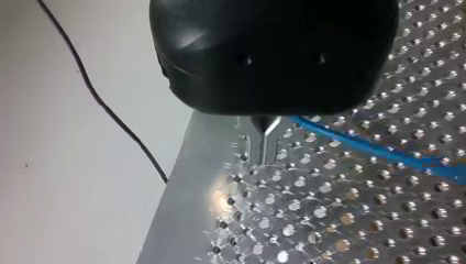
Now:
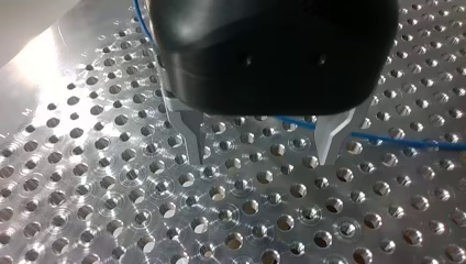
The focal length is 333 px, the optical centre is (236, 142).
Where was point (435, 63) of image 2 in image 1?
out of view
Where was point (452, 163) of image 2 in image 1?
out of view
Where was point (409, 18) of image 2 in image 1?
out of view
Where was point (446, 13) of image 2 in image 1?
out of view
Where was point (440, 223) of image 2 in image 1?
out of view
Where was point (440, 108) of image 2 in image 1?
out of view
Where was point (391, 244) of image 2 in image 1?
out of view
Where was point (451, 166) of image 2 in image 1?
out of view
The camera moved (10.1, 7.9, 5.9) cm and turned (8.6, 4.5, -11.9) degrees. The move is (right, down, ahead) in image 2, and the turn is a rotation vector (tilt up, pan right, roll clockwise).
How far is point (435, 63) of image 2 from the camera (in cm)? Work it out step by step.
Same point in image 1: out of view, so can't triangulate
Depth by eye ≈ 23.2 cm
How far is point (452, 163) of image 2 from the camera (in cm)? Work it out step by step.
Same point in image 1: out of view, so can't triangulate
Depth by eye ≈ 19.0 cm
